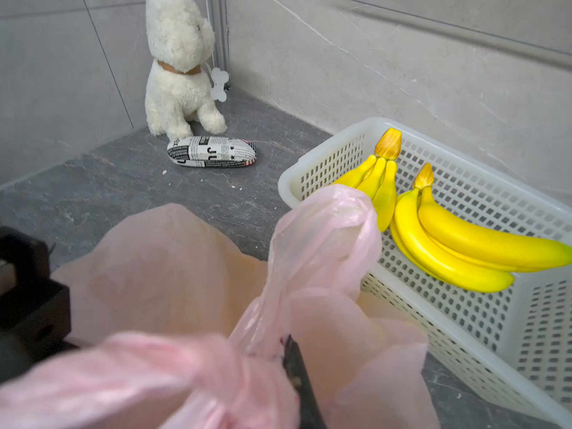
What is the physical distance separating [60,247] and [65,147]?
276mm

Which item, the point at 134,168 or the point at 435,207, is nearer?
the point at 435,207

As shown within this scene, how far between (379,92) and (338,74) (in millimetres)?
95

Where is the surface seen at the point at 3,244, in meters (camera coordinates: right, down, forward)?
(-0.089, 0.009, 0.076)

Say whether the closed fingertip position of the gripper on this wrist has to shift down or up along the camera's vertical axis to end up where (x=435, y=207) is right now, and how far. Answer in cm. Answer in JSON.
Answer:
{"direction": "up", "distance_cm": 5.9}

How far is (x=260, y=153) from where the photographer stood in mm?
490

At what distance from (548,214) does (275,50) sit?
23.01 inches

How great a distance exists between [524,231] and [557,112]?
18.2 cm

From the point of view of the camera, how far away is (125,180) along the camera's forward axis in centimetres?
41.3

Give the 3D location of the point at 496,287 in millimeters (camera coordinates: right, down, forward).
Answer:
(247, 80, 280)

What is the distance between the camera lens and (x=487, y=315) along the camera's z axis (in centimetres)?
30.9

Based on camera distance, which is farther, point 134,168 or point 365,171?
point 134,168

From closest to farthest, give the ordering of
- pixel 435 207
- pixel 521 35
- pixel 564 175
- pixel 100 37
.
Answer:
pixel 435 207 → pixel 521 35 → pixel 564 175 → pixel 100 37

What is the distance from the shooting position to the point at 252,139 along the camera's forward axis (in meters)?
0.519

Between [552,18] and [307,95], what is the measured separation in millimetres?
405

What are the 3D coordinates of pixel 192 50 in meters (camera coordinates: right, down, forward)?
(-0.151, -0.248, 0.390)

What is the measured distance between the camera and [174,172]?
43.5 cm

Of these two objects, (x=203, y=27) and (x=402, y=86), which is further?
(x=402, y=86)

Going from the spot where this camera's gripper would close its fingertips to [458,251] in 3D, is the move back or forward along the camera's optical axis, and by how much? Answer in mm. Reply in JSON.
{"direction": "forward", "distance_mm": 193}

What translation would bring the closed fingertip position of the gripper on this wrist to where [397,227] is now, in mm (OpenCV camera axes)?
(152, -34, 234)

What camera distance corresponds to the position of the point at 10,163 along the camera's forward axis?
43.8 cm

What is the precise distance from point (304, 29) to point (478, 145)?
0.407 metres

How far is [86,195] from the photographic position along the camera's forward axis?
38.6cm

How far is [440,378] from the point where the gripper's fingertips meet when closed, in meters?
0.267

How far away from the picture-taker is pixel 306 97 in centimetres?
59.0

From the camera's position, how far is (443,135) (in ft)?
1.505

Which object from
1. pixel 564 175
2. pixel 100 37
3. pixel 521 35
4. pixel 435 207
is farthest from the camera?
pixel 100 37
